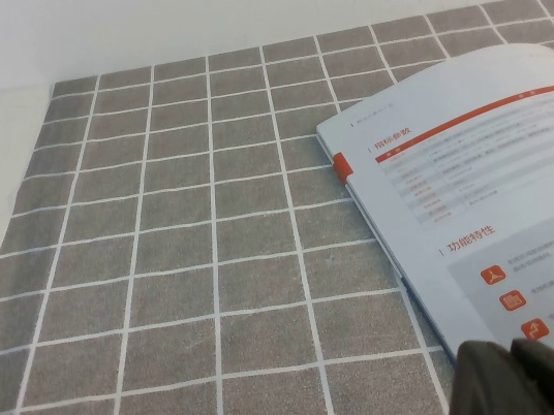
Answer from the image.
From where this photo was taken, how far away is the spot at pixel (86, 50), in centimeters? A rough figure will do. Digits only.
54
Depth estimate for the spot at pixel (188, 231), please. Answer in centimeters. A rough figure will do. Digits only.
38
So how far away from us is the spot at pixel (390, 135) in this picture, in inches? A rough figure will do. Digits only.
16
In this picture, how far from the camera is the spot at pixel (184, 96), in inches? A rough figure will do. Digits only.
20
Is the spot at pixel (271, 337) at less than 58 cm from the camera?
Yes
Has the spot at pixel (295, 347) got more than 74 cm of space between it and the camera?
No
